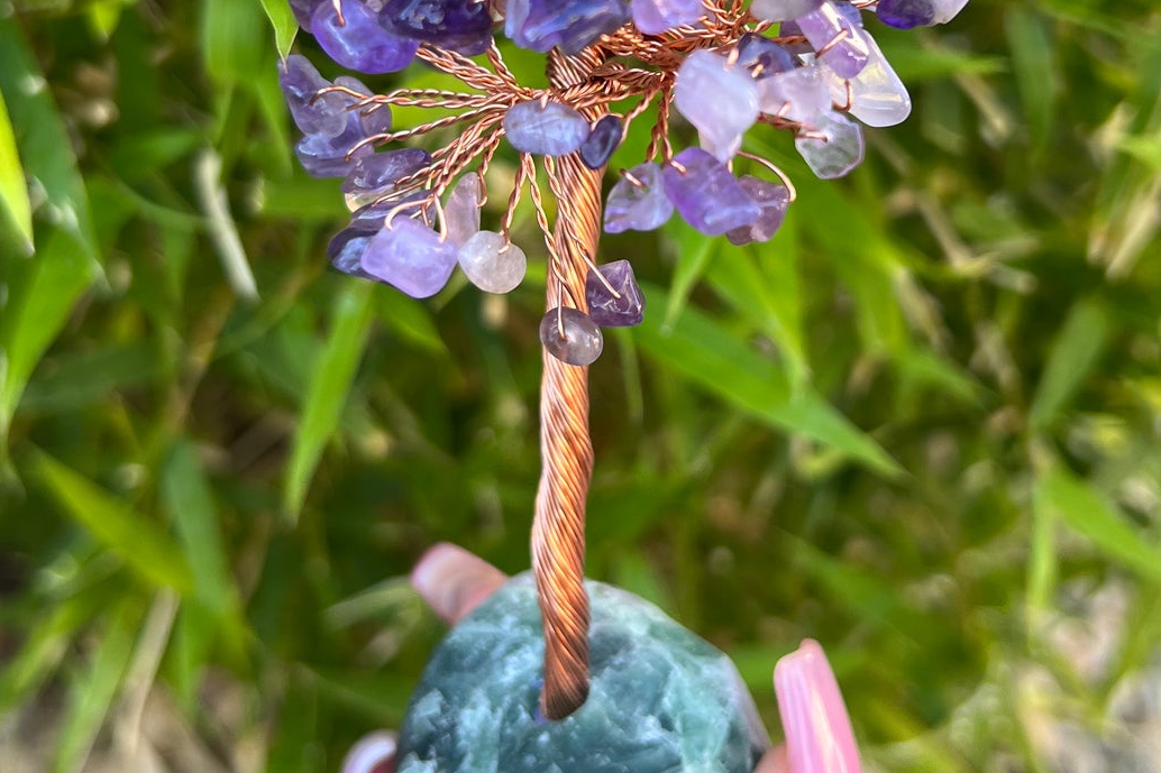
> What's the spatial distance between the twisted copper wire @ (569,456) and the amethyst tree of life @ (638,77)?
About 48 mm
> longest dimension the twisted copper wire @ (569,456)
About 63 mm
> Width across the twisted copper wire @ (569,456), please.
About 5 mm
